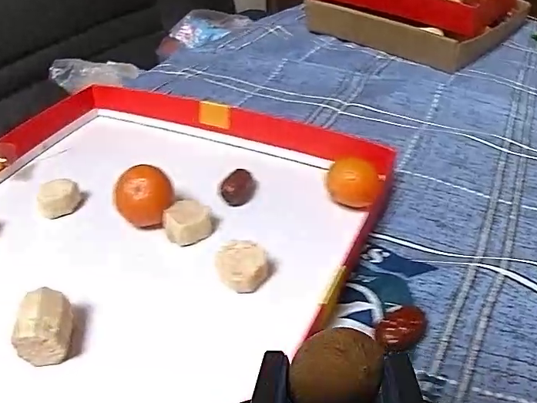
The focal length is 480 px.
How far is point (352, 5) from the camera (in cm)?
52.3
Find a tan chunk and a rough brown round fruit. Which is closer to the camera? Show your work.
Tan chunk: pixel (46, 317), depth ≈ 17.8 cm
Rough brown round fruit: pixel (337, 366), depth ≈ 11.1 cm
Depths: 11.1 < 17.8
Answer: rough brown round fruit
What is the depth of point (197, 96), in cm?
40.3
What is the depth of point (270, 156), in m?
0.32
